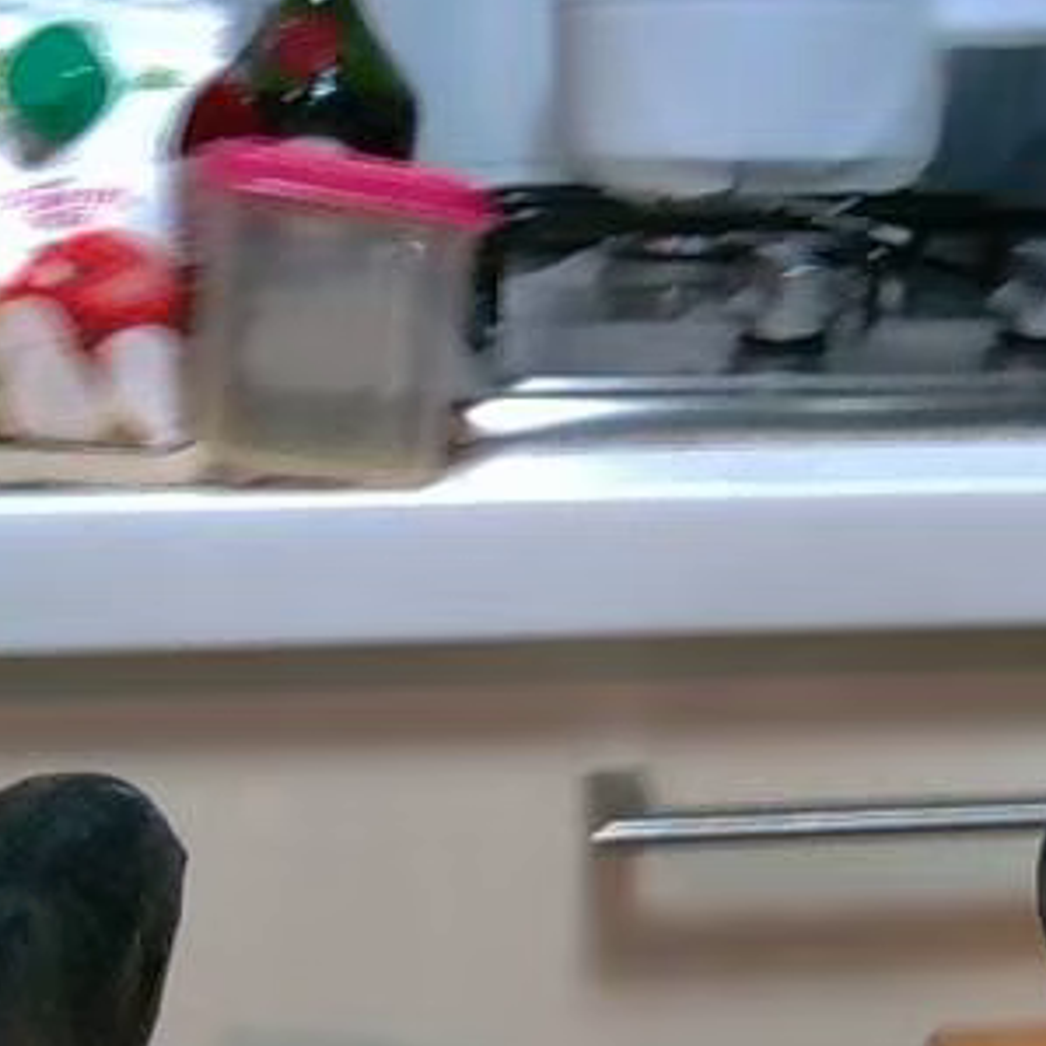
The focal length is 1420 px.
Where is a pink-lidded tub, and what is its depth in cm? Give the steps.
Pixel: (320, 306)
Edges: (335, 148), (335, 484)
Size in pixels = 484 - 148 = 336 px
Actual size ≈ 7.3 cm
Depth = focal length × actual size / size in pixels = 1420 × 7.3 / 336 = 30.9 cm
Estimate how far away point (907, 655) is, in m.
0.353
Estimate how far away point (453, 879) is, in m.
0.376
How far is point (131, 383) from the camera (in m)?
0.347
